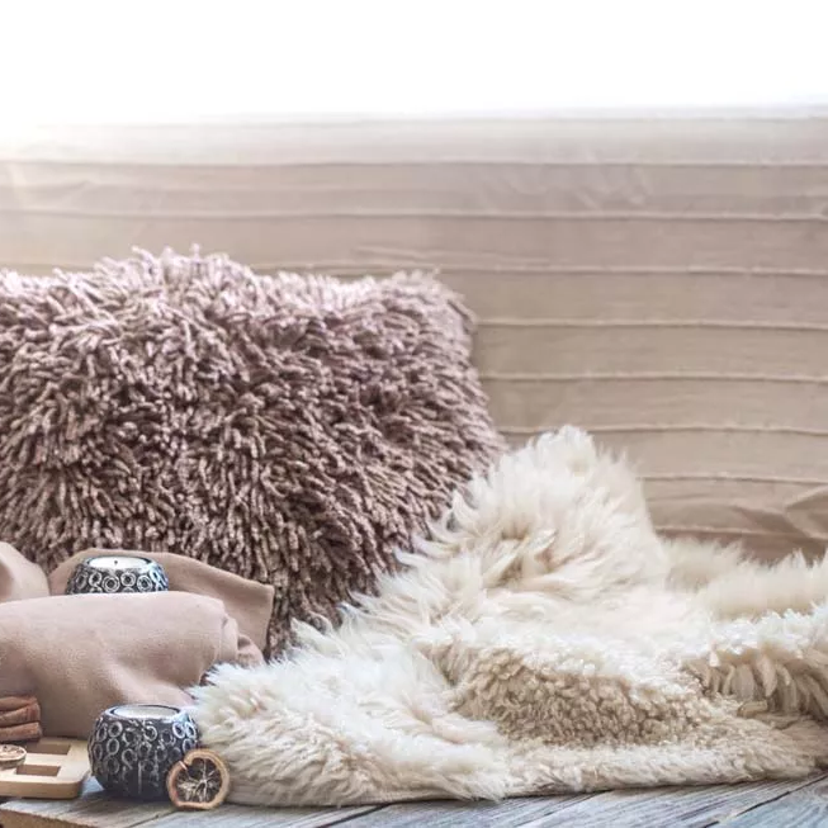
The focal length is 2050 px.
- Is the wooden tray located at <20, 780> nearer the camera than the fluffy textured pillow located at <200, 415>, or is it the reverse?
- the wooden tray
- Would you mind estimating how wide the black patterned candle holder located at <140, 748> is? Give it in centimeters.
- 7.1 centimeters
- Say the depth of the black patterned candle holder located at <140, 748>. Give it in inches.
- 50.9 inches
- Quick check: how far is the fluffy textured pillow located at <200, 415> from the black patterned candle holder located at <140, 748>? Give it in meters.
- 0.423 meters
